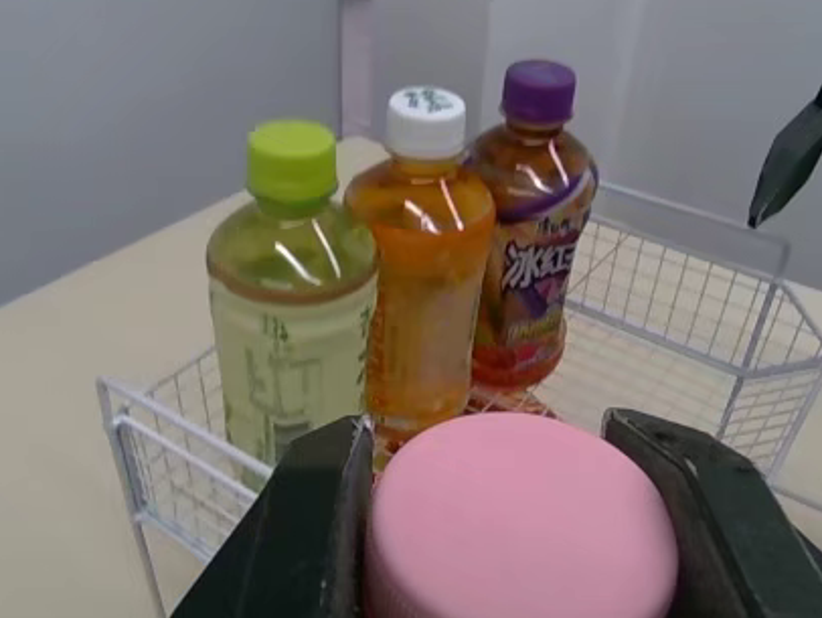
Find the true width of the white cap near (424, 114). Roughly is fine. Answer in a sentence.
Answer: The white cap near (424, 114) is approximately 3 cm in width.
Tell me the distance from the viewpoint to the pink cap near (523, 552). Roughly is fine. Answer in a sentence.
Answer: As far as I can tell, the pink cap near (523, 552) is 8 cm from the camera.
